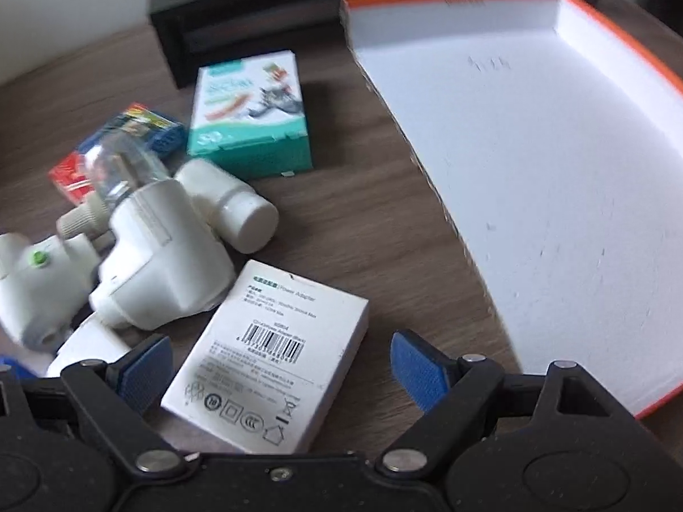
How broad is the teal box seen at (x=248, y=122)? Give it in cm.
7.0
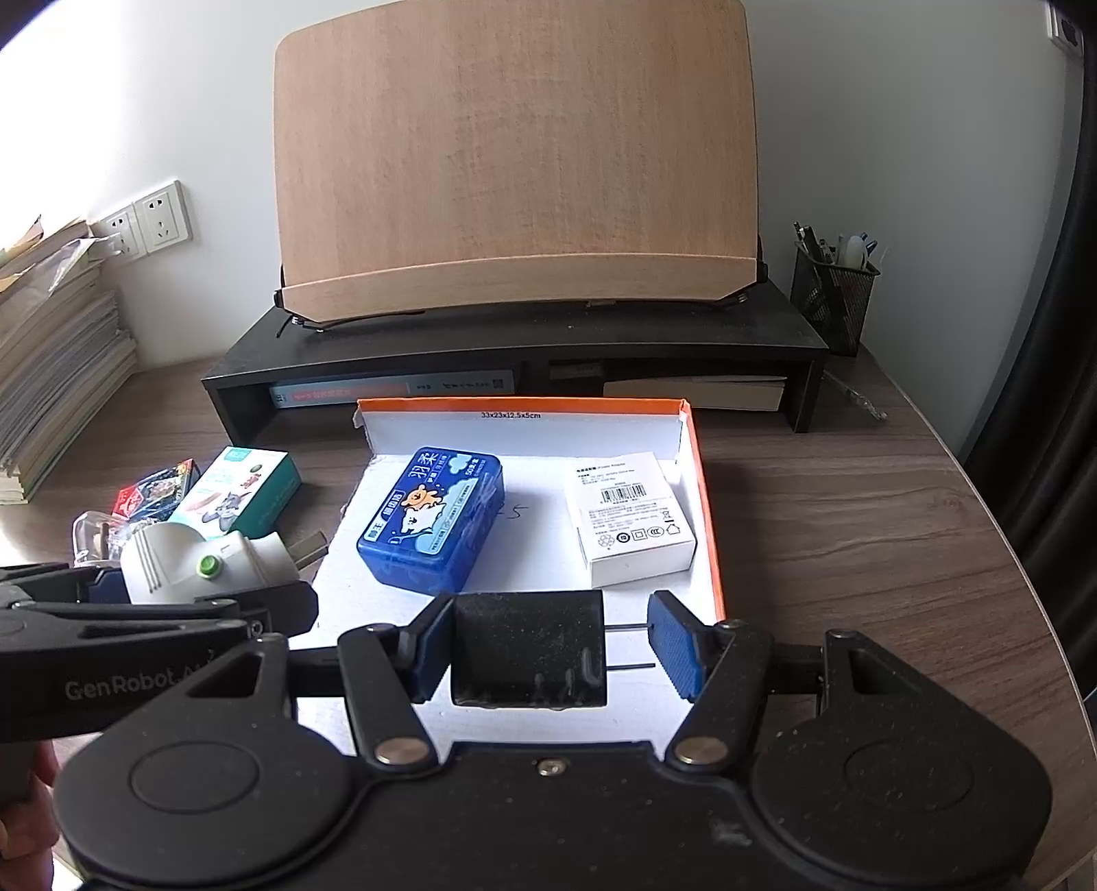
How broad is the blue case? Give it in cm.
6.2
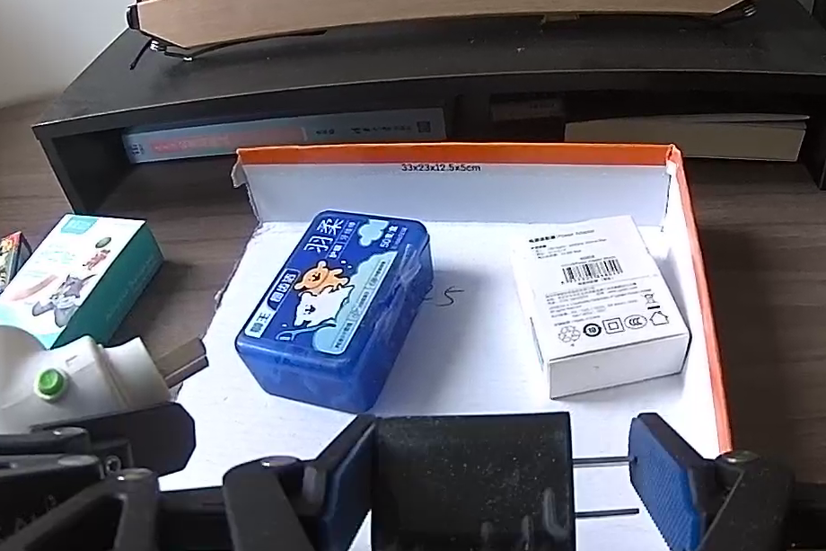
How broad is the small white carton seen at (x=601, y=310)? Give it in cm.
5.9
